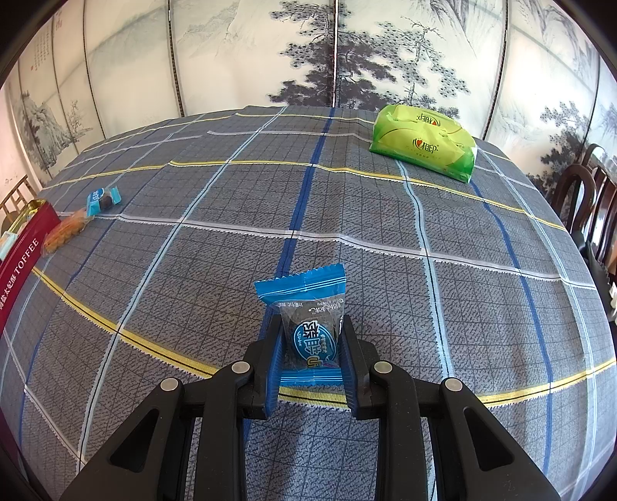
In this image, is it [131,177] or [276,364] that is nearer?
[276,364]

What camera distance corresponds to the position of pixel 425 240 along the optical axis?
0.174 m

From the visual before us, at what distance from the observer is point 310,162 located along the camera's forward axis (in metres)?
0.251

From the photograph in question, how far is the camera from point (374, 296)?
141mm

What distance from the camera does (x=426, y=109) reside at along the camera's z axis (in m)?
0.245

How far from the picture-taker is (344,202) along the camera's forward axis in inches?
7.92

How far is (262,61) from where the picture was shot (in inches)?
18.08

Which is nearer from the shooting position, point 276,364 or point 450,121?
point 276,364

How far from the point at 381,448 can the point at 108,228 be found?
0.957ft

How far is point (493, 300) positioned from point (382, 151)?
212 mm

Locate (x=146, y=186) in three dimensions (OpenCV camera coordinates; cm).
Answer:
(-20.3, -9.3, 23.6)

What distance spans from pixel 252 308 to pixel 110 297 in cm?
12.2

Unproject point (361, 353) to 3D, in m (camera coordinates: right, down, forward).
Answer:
(0.020, 0.035, 0.085)

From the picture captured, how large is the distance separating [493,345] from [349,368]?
11.4 cm

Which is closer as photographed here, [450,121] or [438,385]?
[438,385]

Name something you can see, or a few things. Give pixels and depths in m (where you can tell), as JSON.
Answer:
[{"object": "orange packet", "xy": [64, 231]}, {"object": "green tissue pack", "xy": [422, 143], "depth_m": 0.230}, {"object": "small blue snack packet", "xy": [307, 308], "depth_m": 0.103}]

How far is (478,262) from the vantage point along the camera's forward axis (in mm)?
159

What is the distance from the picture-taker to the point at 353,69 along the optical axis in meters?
0.449
